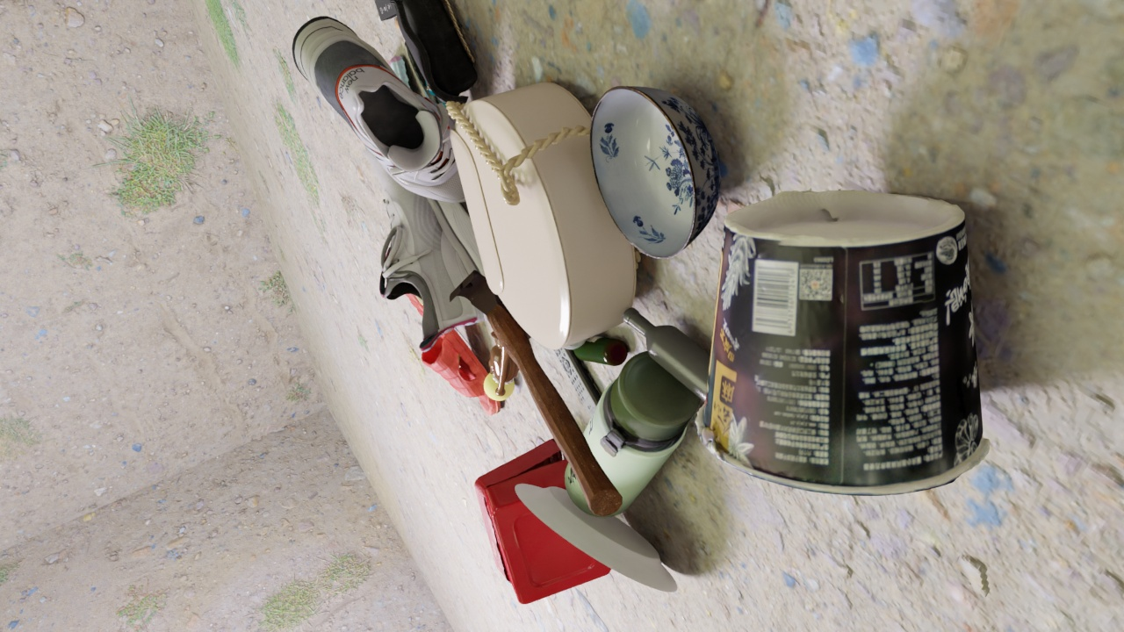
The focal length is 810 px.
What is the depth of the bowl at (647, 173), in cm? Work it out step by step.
Edges: (654, 89), (655, 258)
Real span across the view ≈ 11.0 cm
Span in the image = sqrt((655 - 654)^2 + (258 - 89)^2) = 169 px
Depth = focal length * real span / span in the image = 810 * 11.0 / 169 = 52.7 cm
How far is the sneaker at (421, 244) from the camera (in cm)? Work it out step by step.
Edges: (375, 162), (426, 349)
Real span across the view ≈ 21.7 cm
Span in the image = sqrt((426 - 375)^2 + (349 - 162)^2) = 194 px
Depth = focal length * real span / span in the image = 810 * 21.7 / 194 = 90.6 cm
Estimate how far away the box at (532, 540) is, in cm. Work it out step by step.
Edges: (510, 460), (564, 591)
Real span across the view ≈ 16.8 cm
Span in the image = sqrt((564 - 510)^2 + (591 - 460)^2) = 142 px
Depth = focal length * real span / span in the image = 810 * 16.8 / 142 = 95.8 cm
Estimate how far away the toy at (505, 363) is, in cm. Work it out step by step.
Edges: (498, 336), (497, 401)
Real span across the view ≈ 7.8 cm
Span in the image = sqrt((498 - 497)^2 + (401 - 336)^2) = 65 px
Depth = focal length * real span / span in the image = 810 * 7.8 / 65 = 97.2 cm
